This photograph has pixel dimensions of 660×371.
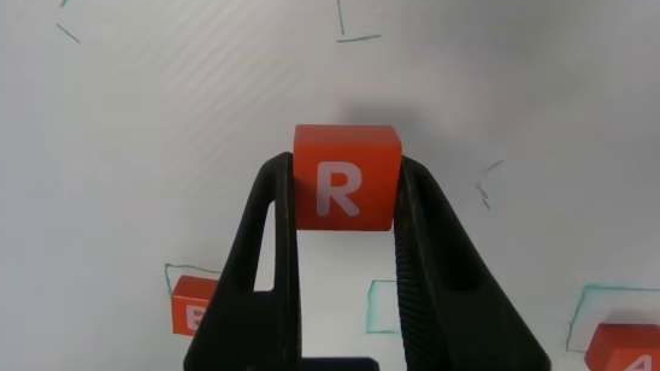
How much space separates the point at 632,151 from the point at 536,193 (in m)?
0.040

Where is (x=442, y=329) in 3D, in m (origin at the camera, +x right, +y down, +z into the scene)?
(0.019, 0.025, 0.068)

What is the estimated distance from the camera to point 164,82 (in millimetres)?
155

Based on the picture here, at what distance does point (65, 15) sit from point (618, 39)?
0.682ft

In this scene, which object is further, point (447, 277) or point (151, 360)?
point (151, 360)

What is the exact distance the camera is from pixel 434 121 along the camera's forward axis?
0.162 meters

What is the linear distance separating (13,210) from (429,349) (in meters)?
0.212

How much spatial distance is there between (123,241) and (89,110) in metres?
0.070

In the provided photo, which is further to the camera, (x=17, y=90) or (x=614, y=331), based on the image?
(x=614, y=331)

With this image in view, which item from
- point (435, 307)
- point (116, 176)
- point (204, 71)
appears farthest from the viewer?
point (116, 176)

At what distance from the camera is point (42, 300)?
21.5 centimetres

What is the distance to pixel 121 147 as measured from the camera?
169 mm

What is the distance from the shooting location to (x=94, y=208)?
18.5cm

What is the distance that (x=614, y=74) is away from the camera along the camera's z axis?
15.3 centimetres

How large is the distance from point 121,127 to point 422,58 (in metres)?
0.129

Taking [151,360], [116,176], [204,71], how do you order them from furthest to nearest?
[151,360]
[116,176]
[204,71]

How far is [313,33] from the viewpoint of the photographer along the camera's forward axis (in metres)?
0.146

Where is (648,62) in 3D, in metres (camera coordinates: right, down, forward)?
(0.118, -0.046, 0.150)

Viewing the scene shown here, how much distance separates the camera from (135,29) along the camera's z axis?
145 millimetres

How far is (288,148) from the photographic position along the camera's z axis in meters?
0.168

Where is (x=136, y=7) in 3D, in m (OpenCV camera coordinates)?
(-0.073, -0.067, 0.142)

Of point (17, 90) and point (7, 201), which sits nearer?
point (17, 90)

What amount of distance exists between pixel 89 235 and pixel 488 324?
195 mm
